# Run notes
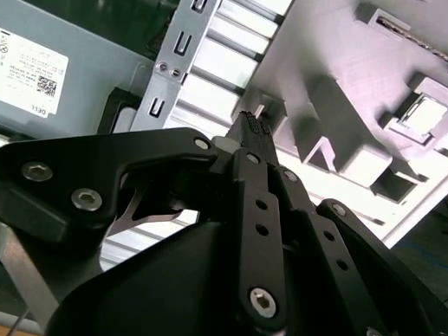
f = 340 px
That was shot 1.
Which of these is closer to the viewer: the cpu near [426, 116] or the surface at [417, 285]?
the surface at [417, 285]
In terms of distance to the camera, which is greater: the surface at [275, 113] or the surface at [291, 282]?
the surface at [275, 113]
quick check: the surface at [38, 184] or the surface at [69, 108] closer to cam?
the surface at [38, 184]
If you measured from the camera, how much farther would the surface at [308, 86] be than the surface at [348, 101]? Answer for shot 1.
approximately 2.3 inches
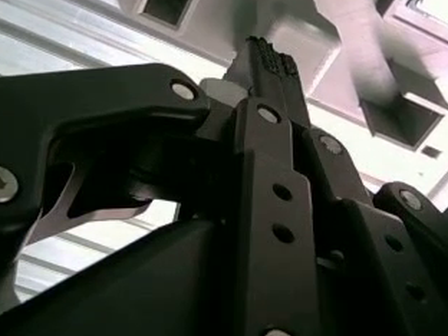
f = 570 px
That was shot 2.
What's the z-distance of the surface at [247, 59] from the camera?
approximately 6.3 inches
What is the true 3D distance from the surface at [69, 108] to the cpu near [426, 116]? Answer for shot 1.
approximately 13.0 inches
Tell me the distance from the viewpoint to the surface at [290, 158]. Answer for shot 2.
approximately 4.5 inches
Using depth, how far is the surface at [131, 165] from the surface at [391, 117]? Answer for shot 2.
approximately 11.6 inches
